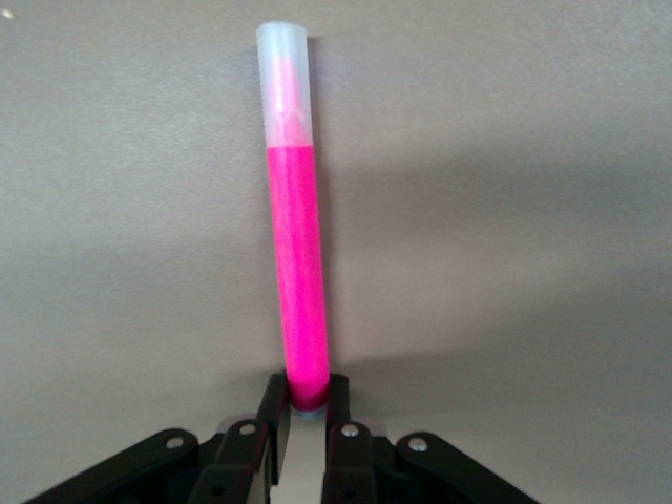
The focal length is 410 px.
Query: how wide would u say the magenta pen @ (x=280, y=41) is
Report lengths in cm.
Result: ~1.5 centimeters
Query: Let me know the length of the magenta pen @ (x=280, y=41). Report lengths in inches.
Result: ~5.1 inches
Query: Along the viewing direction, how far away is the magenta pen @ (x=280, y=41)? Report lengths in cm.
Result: ~12.0 centimeters
